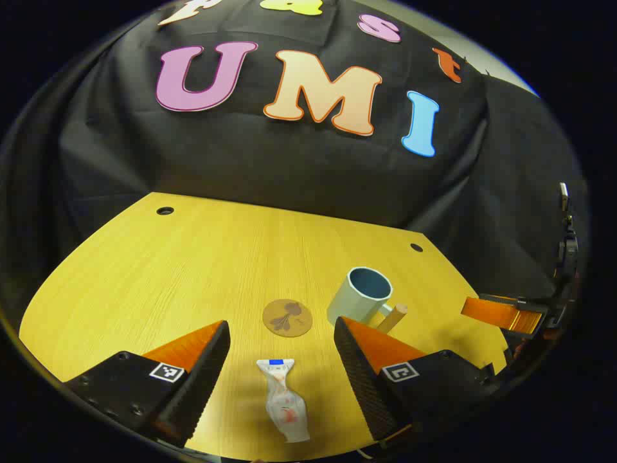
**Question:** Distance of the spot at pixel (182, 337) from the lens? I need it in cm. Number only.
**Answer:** 9.0

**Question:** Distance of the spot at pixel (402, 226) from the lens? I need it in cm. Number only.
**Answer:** 79.3

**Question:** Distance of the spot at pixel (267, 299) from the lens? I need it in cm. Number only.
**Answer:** 32.6

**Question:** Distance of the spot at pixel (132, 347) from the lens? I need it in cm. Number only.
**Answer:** 15.6

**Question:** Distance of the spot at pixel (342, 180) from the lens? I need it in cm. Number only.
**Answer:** 65.7

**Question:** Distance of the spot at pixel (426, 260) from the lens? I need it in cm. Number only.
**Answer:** 60.3

